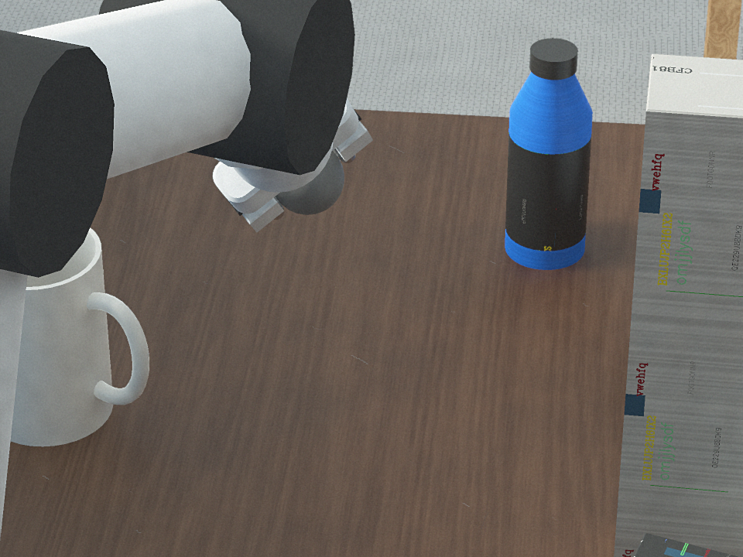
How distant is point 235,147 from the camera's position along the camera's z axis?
1.20 meters

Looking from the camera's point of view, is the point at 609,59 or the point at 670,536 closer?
the point at 670,536

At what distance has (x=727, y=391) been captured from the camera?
128.7 centimetres

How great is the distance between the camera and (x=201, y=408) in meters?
1.51

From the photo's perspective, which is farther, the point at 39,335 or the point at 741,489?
the point at 39,335

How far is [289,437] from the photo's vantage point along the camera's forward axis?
4.877 feet

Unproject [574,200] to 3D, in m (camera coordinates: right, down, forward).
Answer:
(0.131, -0.050, 1.603)

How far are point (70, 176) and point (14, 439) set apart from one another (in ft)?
1.66

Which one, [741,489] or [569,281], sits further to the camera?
[569,281]

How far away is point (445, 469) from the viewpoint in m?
1.46

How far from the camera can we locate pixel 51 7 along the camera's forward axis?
3.42 metres

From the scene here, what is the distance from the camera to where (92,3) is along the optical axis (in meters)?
3.43

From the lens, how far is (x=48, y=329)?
4.697 feet

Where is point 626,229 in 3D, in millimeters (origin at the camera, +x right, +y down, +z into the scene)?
(170, -33, 1667)

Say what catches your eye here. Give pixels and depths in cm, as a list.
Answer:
- mug (72, 353): 144.9 cm

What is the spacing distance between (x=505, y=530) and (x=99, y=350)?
26.1 cm

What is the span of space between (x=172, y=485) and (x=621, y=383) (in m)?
0.29

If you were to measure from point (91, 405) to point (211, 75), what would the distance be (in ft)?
1.29
